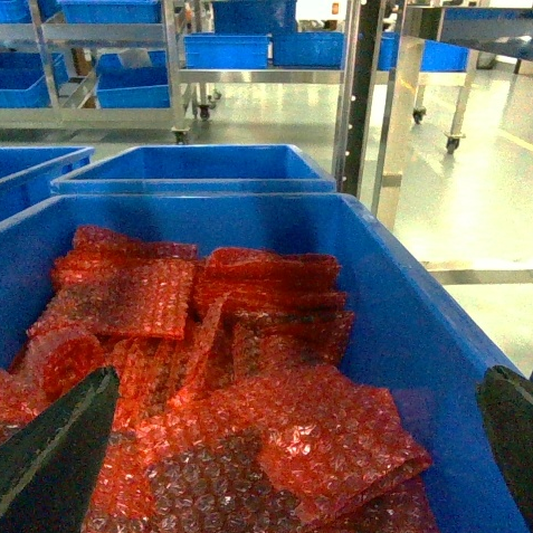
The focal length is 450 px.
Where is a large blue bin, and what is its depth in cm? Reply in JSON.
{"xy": [159, 168], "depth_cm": 96.6}
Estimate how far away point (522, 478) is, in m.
0.086
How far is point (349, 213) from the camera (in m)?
0.467
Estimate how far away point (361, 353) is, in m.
0.398
